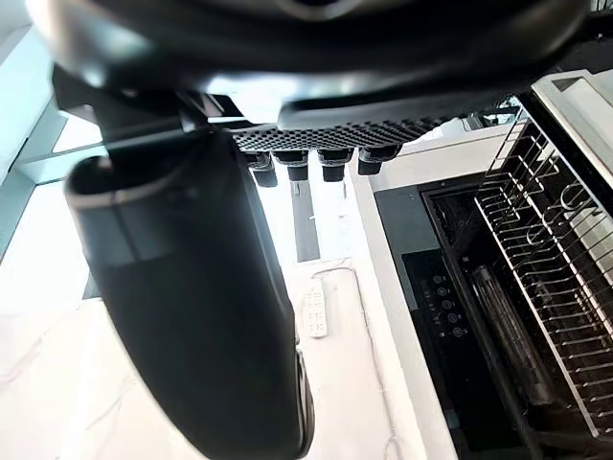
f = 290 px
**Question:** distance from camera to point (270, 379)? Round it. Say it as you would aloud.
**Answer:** Six centimetres.

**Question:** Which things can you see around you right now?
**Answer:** I can see an oven with a wire rack, a white power strip with a cord, a pale marbled surface and part of my gripper.

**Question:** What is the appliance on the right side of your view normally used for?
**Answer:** Baking or heating food

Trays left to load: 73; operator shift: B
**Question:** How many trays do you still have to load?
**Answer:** 73 trays

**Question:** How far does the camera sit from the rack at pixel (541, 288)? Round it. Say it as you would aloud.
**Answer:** Fifty-two centimetres.

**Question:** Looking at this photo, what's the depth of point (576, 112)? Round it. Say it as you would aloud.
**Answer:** Twenty-seven centimetres.

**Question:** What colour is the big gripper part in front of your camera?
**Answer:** Black

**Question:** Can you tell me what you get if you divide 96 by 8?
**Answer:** Dividing 96 by 8 gives 12.

